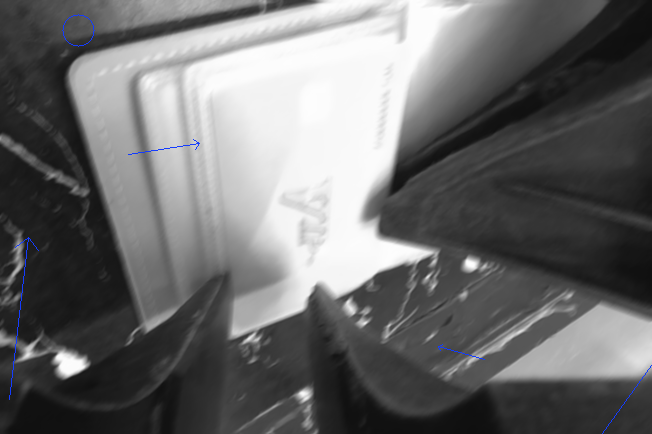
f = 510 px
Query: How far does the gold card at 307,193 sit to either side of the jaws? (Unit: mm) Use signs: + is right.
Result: 12
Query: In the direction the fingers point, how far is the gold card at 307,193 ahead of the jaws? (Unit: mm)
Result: 16
